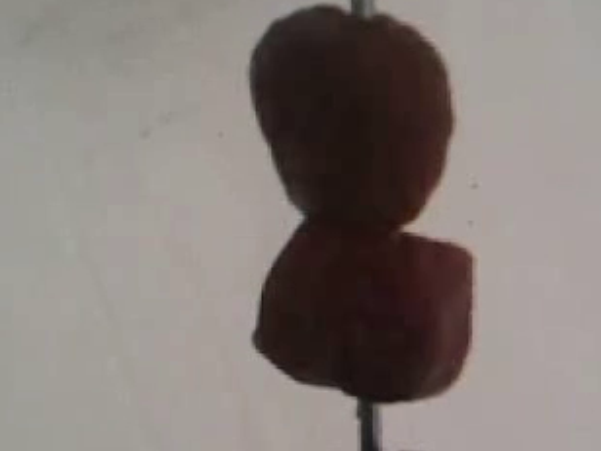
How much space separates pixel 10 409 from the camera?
19.9 centimetres

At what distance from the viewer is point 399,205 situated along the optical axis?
0.10 m

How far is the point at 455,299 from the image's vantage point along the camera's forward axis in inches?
3.94

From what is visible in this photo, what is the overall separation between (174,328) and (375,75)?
0.389 feet

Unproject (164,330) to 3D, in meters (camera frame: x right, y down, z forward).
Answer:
(-0.029, 0.022, 0.205)

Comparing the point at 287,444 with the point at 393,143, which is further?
the point at 287,444

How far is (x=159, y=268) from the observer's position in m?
0.21

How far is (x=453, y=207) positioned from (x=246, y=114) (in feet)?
0.17

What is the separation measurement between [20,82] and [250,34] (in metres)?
0.05

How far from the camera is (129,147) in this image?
208mm

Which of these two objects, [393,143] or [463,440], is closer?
[393,143]

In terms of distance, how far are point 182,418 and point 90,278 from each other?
0.115 ft

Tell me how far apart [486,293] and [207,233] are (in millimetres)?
64

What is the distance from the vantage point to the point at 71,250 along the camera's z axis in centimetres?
20.4

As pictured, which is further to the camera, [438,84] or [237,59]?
[237,59]

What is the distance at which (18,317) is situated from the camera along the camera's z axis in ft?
0.66

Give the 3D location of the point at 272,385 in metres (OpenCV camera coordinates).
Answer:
(-0.006, 0.034, 0.206)

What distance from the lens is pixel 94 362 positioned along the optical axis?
0.20 m

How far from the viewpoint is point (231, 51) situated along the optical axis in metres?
0.21

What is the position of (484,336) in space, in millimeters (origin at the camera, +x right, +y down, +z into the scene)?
(41, 25, 213)

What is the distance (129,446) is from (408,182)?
12.3 centimetres
